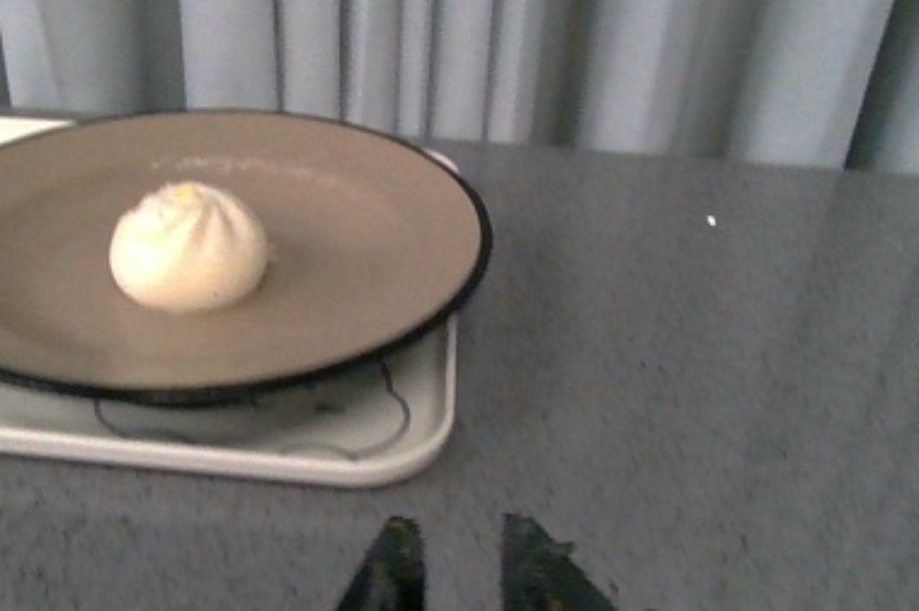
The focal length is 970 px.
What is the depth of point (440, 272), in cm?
35.9
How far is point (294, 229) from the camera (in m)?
0.427
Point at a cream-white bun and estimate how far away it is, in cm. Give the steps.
Pixel: (192, 248)
Endpoints: (110, 247), (267, 247)
Span in the image = 267 − 110 = 157 px
Physical span ≈ 5.9 cm
Depth = focal length × physical span / span in the image = 970 × 5.9 / 157 = 36.5 cm
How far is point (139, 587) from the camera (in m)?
0.281
